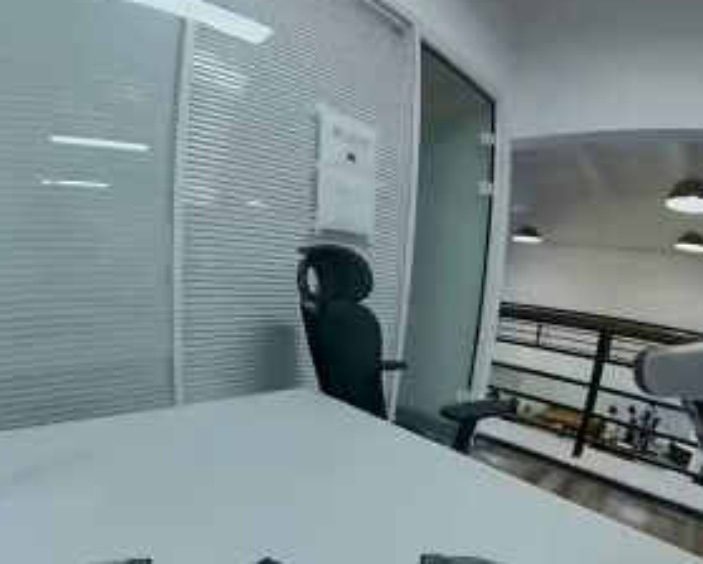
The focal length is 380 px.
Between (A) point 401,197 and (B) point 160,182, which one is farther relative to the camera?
(A) point 401,197

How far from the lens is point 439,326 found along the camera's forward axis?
2.468 meters

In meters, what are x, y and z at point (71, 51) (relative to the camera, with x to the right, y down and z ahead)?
(-0.705, -0.672, 0.833)

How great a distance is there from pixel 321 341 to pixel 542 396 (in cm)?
217.9

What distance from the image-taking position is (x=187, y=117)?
107.9cm

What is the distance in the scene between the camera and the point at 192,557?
0.314m

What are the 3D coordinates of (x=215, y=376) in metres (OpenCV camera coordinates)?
(-0.438, 0.295, 1.147)

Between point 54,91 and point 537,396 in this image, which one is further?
point 537,396

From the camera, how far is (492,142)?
8.192 ft

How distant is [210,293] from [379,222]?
0.828 metres

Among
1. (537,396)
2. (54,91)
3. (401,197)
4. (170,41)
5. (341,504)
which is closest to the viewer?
(341,504)

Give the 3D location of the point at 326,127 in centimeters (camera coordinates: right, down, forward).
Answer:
(-8.4, -59.0, 145.8)

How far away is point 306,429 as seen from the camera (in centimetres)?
73.6

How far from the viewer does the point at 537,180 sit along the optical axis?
440.8 centimetres

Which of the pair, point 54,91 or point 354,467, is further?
point 54,91

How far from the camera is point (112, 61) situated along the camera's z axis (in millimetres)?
913

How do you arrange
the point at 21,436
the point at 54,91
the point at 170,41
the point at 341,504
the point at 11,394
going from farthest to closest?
the point at 170,41 > the point at 54,91 > the point at 11,394 > the point at 21,436 > the point at 341,504

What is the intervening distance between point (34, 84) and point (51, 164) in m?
0.228

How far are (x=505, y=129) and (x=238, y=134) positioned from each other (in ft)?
6.573

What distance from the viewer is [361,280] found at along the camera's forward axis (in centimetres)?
101.1

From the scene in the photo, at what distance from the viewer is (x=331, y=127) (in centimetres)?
147.8

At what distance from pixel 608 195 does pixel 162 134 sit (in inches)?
170.63

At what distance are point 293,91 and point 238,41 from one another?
0.842ft
